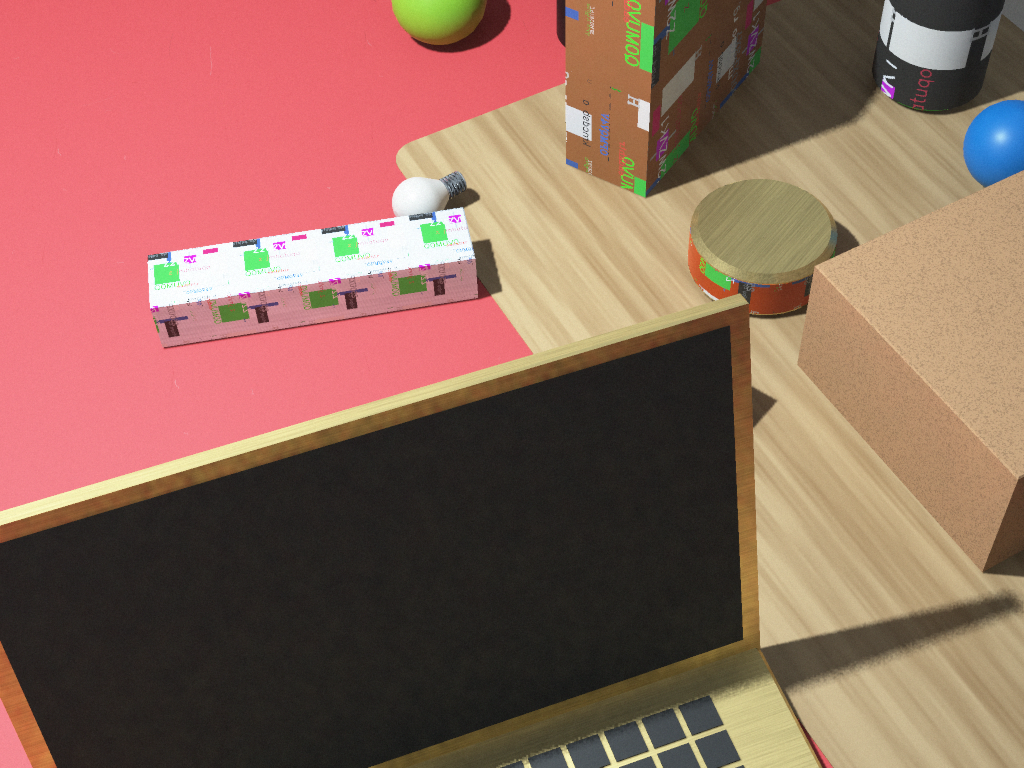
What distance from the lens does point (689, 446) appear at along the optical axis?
66.9cm

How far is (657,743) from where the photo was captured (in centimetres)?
72.5

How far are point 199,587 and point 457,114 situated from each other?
48.5 centimetres

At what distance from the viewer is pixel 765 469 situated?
837 mm

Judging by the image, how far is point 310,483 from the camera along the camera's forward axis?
0.61 m

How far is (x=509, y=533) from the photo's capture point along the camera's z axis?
26.08 inches

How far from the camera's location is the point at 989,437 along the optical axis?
743 millimetres

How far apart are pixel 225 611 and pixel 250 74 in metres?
0.52

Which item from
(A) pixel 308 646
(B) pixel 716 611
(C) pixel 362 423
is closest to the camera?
(C) pixel 362 423

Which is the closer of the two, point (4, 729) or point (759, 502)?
point (4, 729)

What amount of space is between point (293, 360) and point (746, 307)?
0.34m

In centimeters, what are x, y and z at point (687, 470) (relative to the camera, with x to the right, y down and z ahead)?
(7.6, 3.8, 67.6)

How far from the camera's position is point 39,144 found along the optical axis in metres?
1.02

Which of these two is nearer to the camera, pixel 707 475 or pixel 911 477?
pixel 707 475

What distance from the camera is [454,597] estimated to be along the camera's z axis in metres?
0.67

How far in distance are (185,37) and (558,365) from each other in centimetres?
57.3

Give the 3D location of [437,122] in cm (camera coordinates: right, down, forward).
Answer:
(-4.9, -17.2, 102.0)
